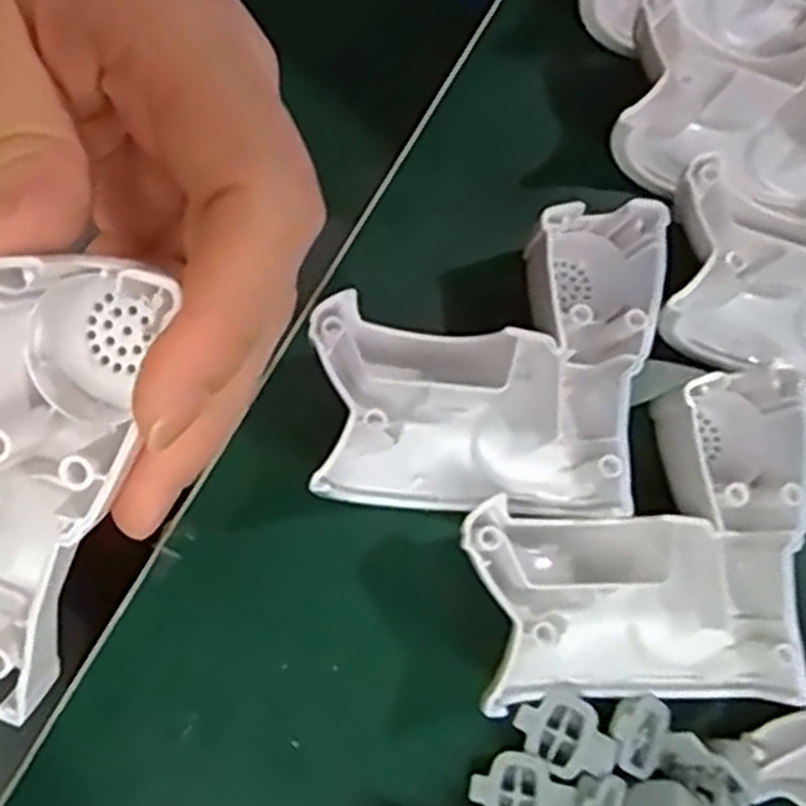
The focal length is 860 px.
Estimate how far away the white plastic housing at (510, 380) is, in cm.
25.3
